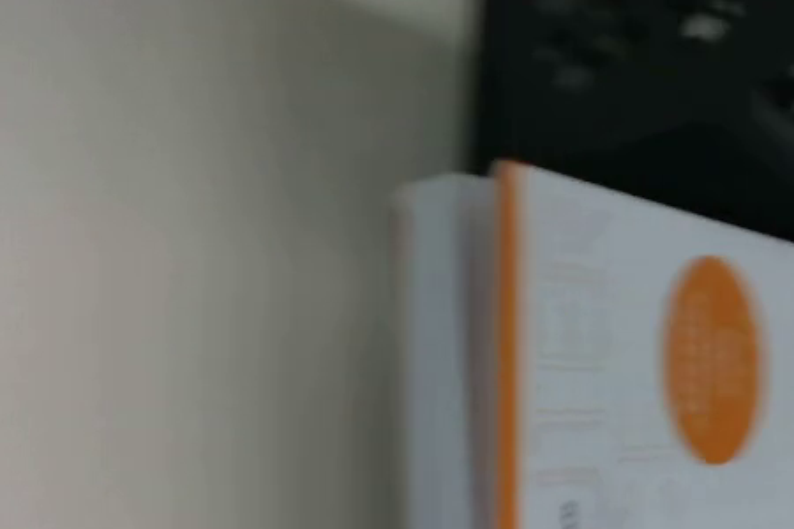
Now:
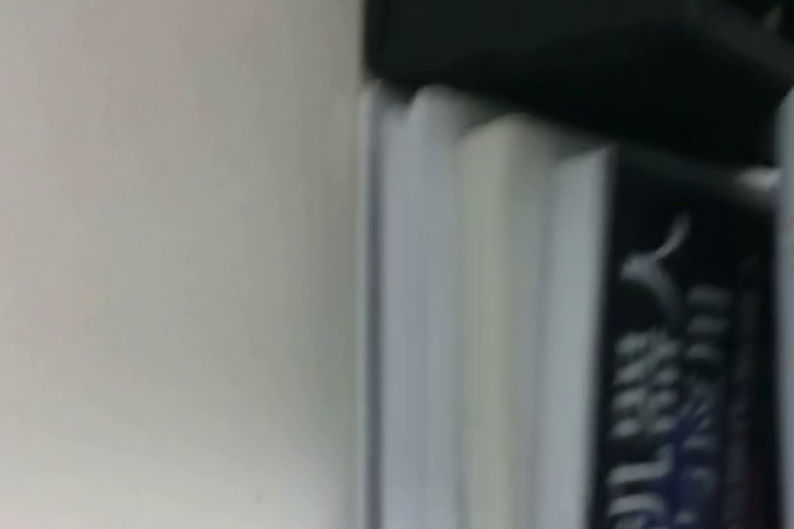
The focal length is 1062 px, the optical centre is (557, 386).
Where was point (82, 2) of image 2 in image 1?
[258, 92]
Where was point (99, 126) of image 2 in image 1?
[265, 194]
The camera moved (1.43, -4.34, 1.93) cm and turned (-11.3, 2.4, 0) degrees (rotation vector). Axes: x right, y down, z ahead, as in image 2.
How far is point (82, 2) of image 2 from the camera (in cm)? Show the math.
In image 1: (258, 92)
Lens distortion: small
Corrected for the turn = (258, 92) rotated by (11.3, -2.4, 0) degrees = (183, -156)
Parallax in y = -156 - 2 = -158 px
Pixels from centre = -156 - 386 = -542 px
Depth = (focal length × move down - pixels from centre × move ahead) / parallax = (1062 × (-4.34) - (-542) × 1.93) / (-158) = (-4609.08 - (-1046.06)) / (-158) = -3563.02 / (-158) = 22.6 cm
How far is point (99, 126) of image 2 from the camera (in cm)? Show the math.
In image 1: (265, 194)
Lens distortion: small
Corrected for the turn = (265, 194) rotated by (11.3, -2.4, 0) degrees = (198, -38)
Parallax in y = -38 - 126 = -164 px
Pixels from centre = -38 - 386 = -424 px
Depth = (focal length × move down - pixels from centre × move ahead) / parallax = (1062 × (-4.34) - (-424) × 1.93) / (-164) = (-4609.08 - (-818.32)) / (-164) = -3790.76 / (-164) = 23.1 cm
